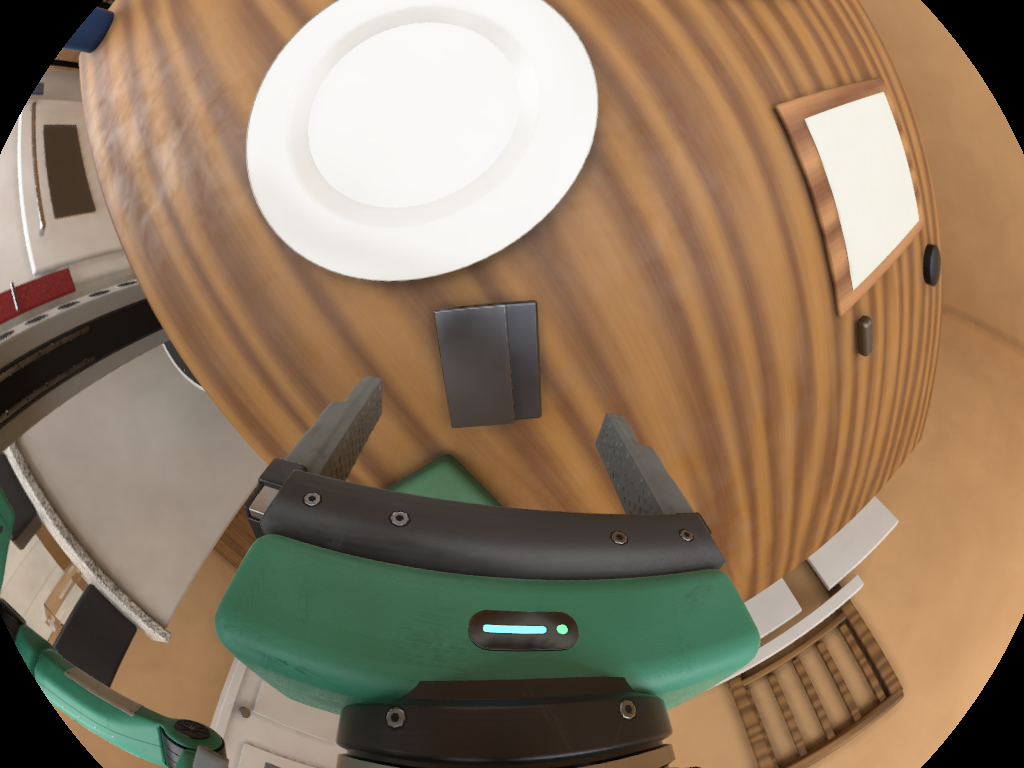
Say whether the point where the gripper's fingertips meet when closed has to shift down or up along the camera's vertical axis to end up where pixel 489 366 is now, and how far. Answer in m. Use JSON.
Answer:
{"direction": "up", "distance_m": 0.027}

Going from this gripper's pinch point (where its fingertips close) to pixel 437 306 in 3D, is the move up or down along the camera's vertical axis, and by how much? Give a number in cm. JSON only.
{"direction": "up", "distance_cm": 6.7}

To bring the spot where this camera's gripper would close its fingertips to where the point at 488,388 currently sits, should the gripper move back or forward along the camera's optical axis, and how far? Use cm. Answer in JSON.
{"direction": "forward", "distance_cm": 7.5}

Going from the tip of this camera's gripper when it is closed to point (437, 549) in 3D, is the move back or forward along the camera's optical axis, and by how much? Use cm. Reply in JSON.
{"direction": "back", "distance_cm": 10.3}

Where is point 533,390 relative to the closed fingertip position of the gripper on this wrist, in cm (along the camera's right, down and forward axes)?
(2.4, -1.0, 8.2)

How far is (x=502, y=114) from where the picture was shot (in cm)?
16.6

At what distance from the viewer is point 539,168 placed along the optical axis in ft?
0.568

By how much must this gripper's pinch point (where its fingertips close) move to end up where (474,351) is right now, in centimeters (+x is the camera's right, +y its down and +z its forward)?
(-1.7, -3.7, 6.3)

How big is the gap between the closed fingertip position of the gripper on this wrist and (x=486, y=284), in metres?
0.097

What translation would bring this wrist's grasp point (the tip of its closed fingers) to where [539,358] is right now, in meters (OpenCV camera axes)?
(0.028, -0.033, 0.073)

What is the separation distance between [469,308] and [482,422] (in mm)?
85

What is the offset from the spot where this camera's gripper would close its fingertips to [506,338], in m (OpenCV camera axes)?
(0.005, -0.045, 0.060)

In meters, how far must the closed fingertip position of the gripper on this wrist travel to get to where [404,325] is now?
0.106

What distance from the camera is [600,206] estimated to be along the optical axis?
19.8 cm

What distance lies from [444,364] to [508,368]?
0.044 meters

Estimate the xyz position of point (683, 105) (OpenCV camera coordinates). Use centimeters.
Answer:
(12.4, -20.2, 16.4)

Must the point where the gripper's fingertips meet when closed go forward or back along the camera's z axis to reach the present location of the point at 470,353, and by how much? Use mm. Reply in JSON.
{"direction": "forward", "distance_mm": 63}

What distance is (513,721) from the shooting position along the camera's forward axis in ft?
0.088

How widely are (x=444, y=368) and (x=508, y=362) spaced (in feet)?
0.146

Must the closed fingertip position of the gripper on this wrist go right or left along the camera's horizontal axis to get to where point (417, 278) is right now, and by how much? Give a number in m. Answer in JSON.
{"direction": "left", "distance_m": 0.049}
